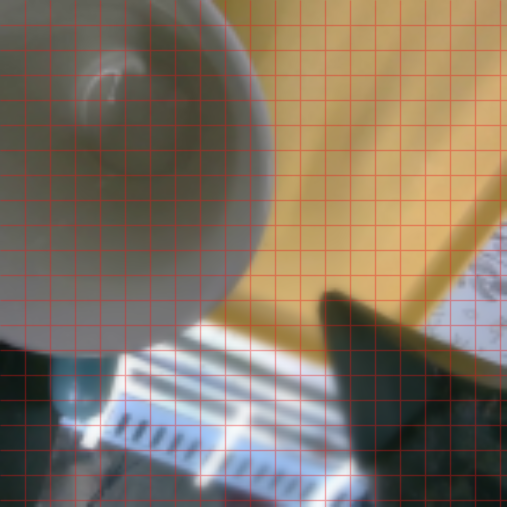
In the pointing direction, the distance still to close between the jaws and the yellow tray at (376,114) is 0.070 m.
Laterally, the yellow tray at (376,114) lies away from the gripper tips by 0.069 m right.
